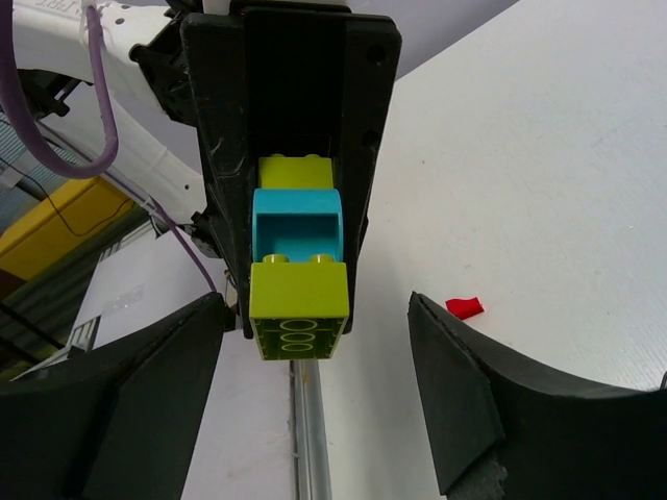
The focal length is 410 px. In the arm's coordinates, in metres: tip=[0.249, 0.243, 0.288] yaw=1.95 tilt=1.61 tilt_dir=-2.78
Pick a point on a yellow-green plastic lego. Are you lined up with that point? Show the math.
Yellow-green plastic lego: at (299, 306)
Going straight down, the gripper lands at: (316, 301)
Error right in the image ≈ 0.005 m (as if seen from straight overhead; perspective puts the point's pixel left of the landing spot)
Error up in the image ≈ -0.013 m
Image right, in the arm's axes = (cos(yaw), sin(yaw)) = (cos(1.95), sin(1.95)) = (-0.370, 0.929)
Image up, in the arm's axes = (-sin(yaw), cos(yaw)) = (-0.929, -0.370)
Move = error right * image right + error up * image up = 0.005 * (-0.370, 0.929) + (-0.013) * (-0.929, -0.370) = (0.010, 0.009) m
Target = tip + move = (0.249, 0.243) + (0.010, 0.009) = (0.259, 0.252) m
Length of the move = sqrt(0.010^2 + 0.009^2) = 0.013 m
Lined up (within 0.02 m)? 0.013 < 0.02, so yes
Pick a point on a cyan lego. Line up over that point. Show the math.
Cyan lego: at (297, 223)
Going straight down, the gripper lands at: (316, 301)
Error right in the image ≈ 0.004 m
Error up in the image ≈ 0.022 m
Image right, in the arm's axes = (cos(yaw), sin(yaw)) = (cos(1.95), sin(1.95)) = (-0.370, 0.929)
Image up, in the arm's axes = (-sin(yaw), cos(yaw)) = (-0.929, -0.370)
Move = error right * image right + error up * image up = 0.004 * (-0.370, 0.929) + 0.022 * (-0.929, -0.370) = (-0.022, -0.004) m
Target = tip + move = (0.249, 0.243) + (-0.022, -0.004) = (0.227, 0.239) m
Length of the move = sqrt((-0.022)^2 + (-0.004)^2) = 0.022 m
Lined up to begin with (within 0.02 m)? 0.022 >= 0.02, so no
